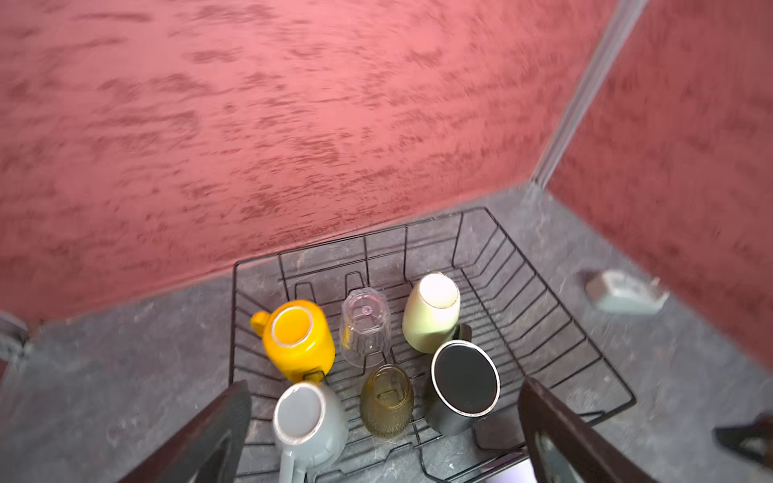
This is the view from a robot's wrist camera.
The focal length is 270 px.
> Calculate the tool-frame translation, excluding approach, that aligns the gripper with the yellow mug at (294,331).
You'd move 11.1 cm left and 15.9 cm down.
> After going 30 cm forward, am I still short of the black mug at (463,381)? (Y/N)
N
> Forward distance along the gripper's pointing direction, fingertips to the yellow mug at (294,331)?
It's 19.0 cm.
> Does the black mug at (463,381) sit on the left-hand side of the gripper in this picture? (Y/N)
N
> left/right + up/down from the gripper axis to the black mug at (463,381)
It's 9.2 cm right and 19.0 cm down in the gripper's frame.
